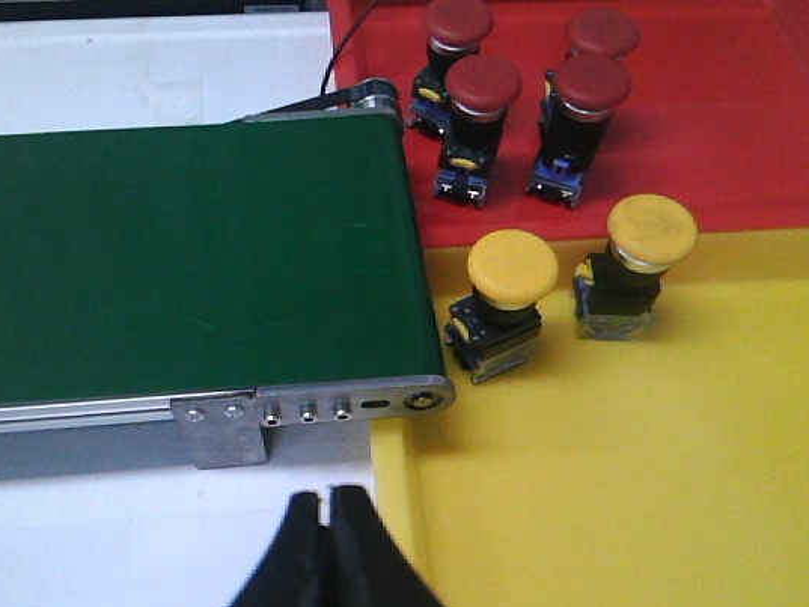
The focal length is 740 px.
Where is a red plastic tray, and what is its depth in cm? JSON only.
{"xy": [710, 131], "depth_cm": 45.9}
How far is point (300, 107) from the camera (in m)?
0.39
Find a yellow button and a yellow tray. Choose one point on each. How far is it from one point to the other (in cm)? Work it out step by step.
Yellow button: pixel (512, 267), depth ≈ 31.0 cm
Yellow tray: pixel (603, 508), depth ≈ 33.5 cm
Offset across the image ≈ 11.6 cm
Depth offset = 33.5 - 31.0 = 2.5 cm
Total distance = sqrt(offset across the image^2 + depth offset^2) = sqrt(11.6^2 + 2.5^2) = 11.9 cm
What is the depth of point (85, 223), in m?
0.33
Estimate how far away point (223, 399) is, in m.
0.29
